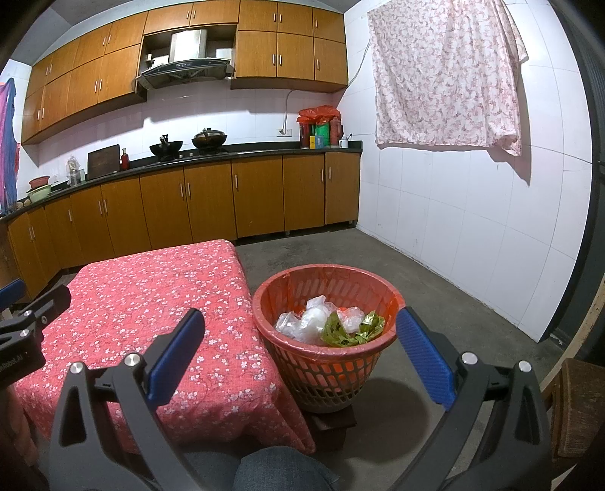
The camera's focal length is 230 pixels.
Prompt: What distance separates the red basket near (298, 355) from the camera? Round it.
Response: Approx. 31cm.

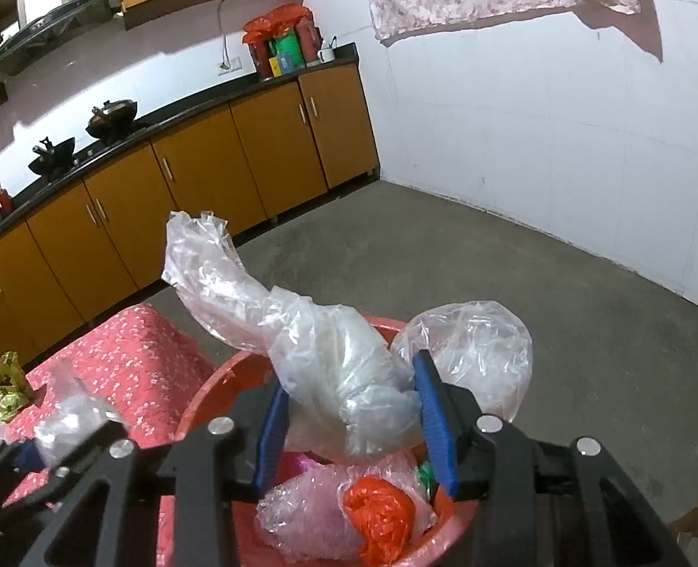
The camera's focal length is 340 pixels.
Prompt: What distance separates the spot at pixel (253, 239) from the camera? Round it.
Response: Approx. 183cm.

